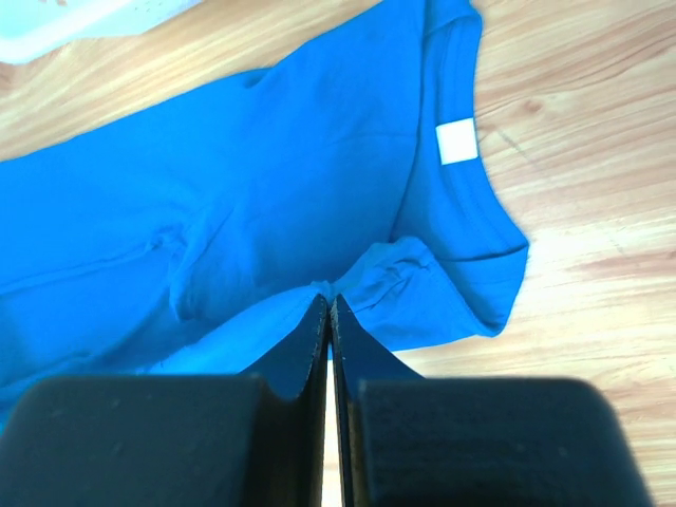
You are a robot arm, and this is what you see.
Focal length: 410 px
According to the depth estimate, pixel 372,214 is 296mm from the camera.
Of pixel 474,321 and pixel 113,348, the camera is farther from pixel 113,348.
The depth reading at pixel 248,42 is 296mm.
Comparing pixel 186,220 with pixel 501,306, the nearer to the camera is pixel 501,306.
